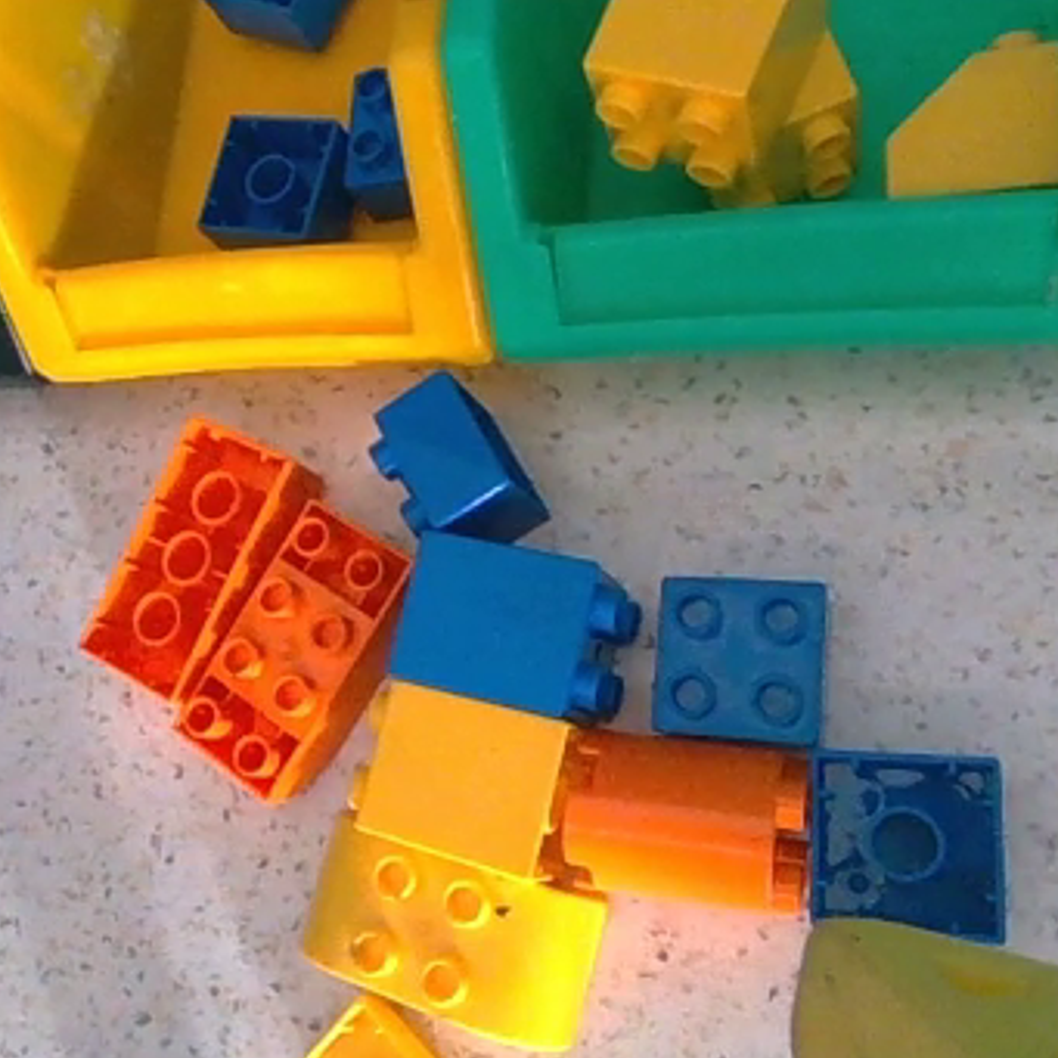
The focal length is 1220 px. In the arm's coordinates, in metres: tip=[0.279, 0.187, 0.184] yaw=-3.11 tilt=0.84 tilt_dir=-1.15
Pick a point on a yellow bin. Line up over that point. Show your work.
Yellow bin: at (231, 308)
Going straight down, the gripper lands at: (711, 935)
Error right in the image ≈ -0.089 m
Error up in the image ≈ 0.137 m
Image right, in the arm's axes = (cos(yaw), sin(yaw)) = (cos(-3.11), sin(-3.11)) = (-1.000, -0.032)
Image up, in the arm's axes = (-sin(yaw), cos(yaw)) = (0.032, -1.000)
Move = error right * image right + error up * image up = -0.089 * (-1.000, -0.032) + 0.137 * (0.032, -1.000) = (0.093, -0.134) m
Target = tip + move = (0.279, 0.187) + (0.093, -0.134) = (0.372, 0.053) m
Length of the move = sqrt(0.093^2 + (-0.134)^2) = 0.163 m
Lined up already (within 0.02 m)? 0.163 >= 0.02, so no
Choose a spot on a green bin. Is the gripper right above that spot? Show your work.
Green bin: at (789, 293)
Going straight down, the gripper lands at: (711, 935)
Error right in the image ≈ 0.031 m
Error up in the image ≈ 0.117 m
Image right, in the arm's axes = (cos(yaw), sin(yaw)) = (cos(-3.11), sin(-3.11)) = (-1.000, -0.032)
Image up, in the arm's axes = (-sin(yaw), cos(yaw)) = (0.032, -1.000)
Move = error right * image right + error up * image up = 0.031 * (-1.000, -0.032) + 0.117 * (0.032, -1.000) = (-0.027, -0.118) m
Target = tip + move = (0.279, 0.187) + (-0.027, -0.118) = (0.252, 0.069) m
Length of the move = sqrt((-0.027)^2 + (-0.118)^2) = 0.121 m
Lined up (within 0.02 m)? 0.121 >= 0.02, so no
